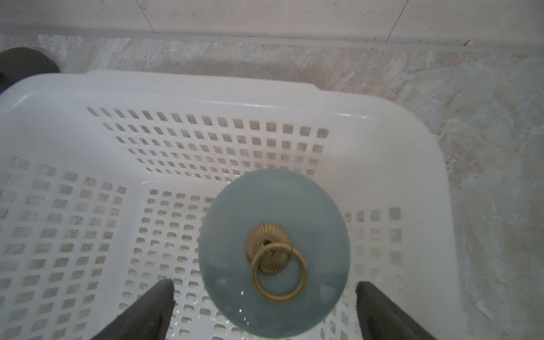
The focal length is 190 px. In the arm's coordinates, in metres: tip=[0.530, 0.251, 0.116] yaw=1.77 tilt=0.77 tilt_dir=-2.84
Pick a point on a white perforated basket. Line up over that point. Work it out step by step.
White perforated basket: at (123, 149)
Spot straight below the gripper: (265, 287)
Error right in the image: about -0.131 m
Error up in the image: about 0.094 m
Image right, in the arm's axes = (cos(yaw), sin(yaw)) = (cos(1.77), sin(1.77)) = (-0.198, 0.980)
Image up, in the arm's axes = (-sin(yaw), cos(yaw)) = (-0.980, -0.198)
Move = error right * image right + error up * image up = -0.131 * (-0.198, 0.980) + 0.094 * (-0.980, -0.198) = (-0.066, -0.147) m
Goal = tip + move = (0.530, 0.251) + (-0.066, -0.147) = (0.464, 0.104) m
Distance to move = sqrt((-0.066)^2 + (-0.147)^2) = 0.161 m
Lined up before the move (within 0.02 m)? 0.161 >= 0.02, so no
